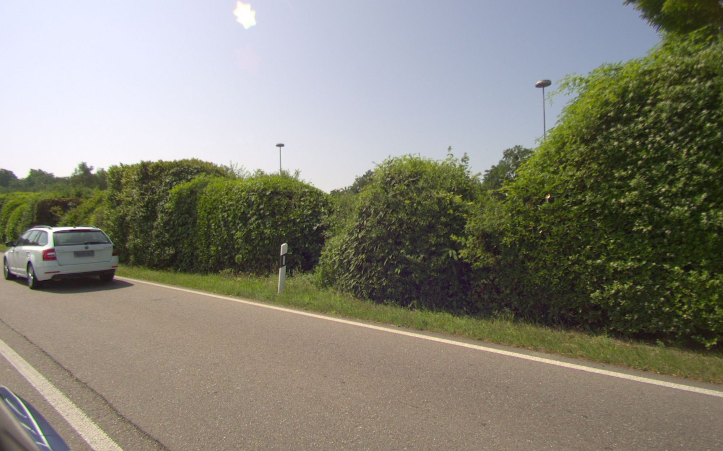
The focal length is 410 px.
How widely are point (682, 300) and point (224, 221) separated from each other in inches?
370

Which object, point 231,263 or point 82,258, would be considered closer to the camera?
point 82,258

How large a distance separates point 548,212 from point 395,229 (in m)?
2.32

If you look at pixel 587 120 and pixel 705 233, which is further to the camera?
pixel 587 120

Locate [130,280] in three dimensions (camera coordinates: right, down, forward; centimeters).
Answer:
(-628, 144, 1087)

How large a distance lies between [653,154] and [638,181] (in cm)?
33

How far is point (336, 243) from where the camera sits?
878 cm

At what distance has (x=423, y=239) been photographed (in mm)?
6455

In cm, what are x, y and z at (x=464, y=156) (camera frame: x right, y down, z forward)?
(184, -120, 729)

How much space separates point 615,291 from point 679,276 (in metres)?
0.62

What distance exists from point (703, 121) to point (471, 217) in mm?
2857

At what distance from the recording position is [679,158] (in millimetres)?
4383

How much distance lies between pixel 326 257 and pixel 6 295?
23.0 ft

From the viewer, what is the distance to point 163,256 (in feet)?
39.9

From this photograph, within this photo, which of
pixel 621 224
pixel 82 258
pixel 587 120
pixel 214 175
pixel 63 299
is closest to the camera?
pixel 621 224

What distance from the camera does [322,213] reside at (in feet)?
31.9

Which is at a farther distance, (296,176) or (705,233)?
(296,176)

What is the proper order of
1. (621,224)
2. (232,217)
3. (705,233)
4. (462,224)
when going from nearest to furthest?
(705,233)
(621,224)
(462,224)
(232,217)

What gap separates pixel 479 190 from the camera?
22.8 ft

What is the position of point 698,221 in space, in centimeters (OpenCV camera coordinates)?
(350, -5, 429)

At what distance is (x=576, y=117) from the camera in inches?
209

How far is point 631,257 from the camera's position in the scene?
4724mm

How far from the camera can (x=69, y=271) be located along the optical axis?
8566 millimetres
